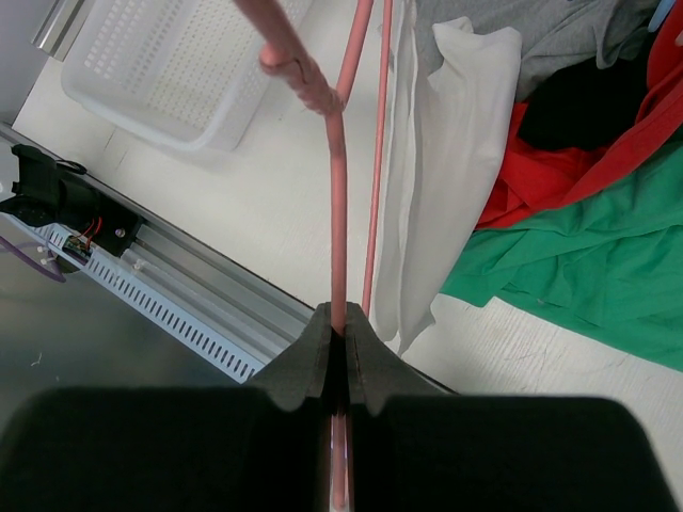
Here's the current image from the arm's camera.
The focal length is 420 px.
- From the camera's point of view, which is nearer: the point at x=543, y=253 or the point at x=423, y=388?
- the point at x=423, y=388
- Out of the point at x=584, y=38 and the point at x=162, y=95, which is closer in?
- the point at x=584, y=38
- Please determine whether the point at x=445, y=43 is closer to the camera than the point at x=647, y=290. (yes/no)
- no
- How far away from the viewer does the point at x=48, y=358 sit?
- around 24.5 inches
